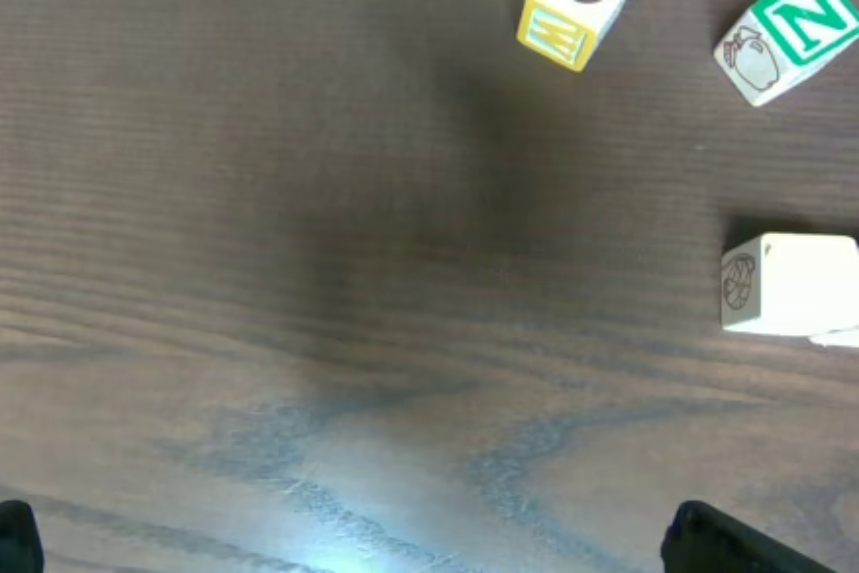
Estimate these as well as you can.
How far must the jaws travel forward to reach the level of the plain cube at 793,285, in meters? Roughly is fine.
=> 0.12
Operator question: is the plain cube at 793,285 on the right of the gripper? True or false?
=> True.
